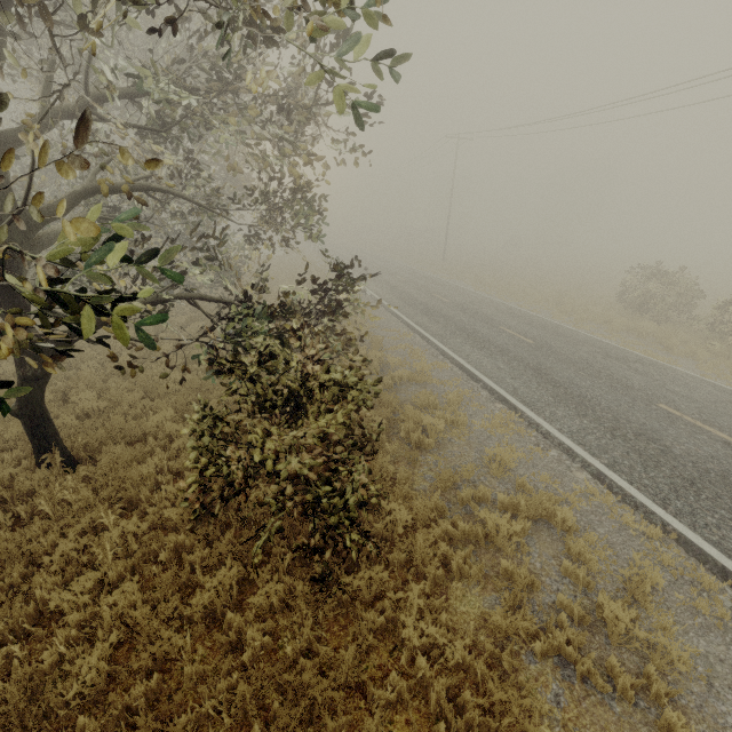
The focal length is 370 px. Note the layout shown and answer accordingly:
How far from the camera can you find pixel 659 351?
1484cm

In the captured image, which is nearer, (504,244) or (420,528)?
(420,528)

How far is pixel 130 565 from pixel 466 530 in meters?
5.00

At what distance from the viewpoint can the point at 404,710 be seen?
13.0ft

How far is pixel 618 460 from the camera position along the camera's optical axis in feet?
25.0

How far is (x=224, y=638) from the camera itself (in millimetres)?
4363

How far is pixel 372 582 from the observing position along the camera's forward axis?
193 inches

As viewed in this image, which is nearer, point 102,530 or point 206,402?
point 206,402

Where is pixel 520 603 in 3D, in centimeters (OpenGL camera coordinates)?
(209, -320, -494)

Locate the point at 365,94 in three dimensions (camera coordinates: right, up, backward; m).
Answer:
(-0.01, 5.19, -7.00)

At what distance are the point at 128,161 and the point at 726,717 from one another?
7.02 m

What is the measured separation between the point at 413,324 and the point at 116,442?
12.3 m

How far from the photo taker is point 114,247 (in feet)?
6.60

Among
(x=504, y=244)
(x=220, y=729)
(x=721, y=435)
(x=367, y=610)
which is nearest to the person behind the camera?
(x=220, y=729)

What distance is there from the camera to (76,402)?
9219 mm

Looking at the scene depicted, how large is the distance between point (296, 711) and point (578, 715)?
2.87 metres

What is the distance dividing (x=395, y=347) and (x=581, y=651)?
10748 millimetres

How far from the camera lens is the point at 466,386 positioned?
36.8ft

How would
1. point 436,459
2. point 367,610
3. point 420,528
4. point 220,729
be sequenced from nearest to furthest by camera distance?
1. point 220,729
2. point 367,610
3. point 420,528
4. point 436,459

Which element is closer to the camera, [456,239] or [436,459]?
[436,459]

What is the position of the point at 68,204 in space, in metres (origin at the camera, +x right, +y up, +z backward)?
(-4.99, 2.71, -6.13)
